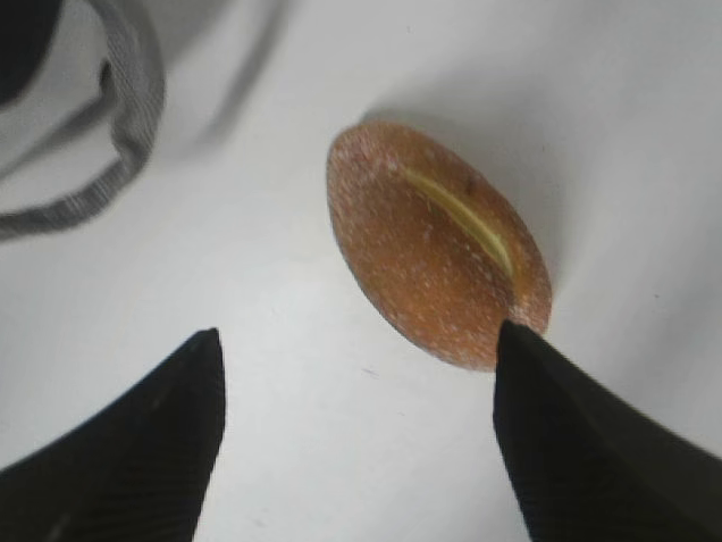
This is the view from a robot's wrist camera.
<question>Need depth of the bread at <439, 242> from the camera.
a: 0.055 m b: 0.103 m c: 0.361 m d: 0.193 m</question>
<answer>d</answer>
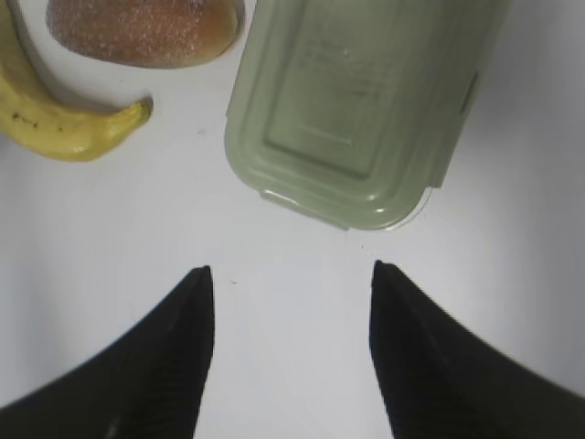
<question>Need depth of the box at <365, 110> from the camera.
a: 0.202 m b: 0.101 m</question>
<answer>a</answer>
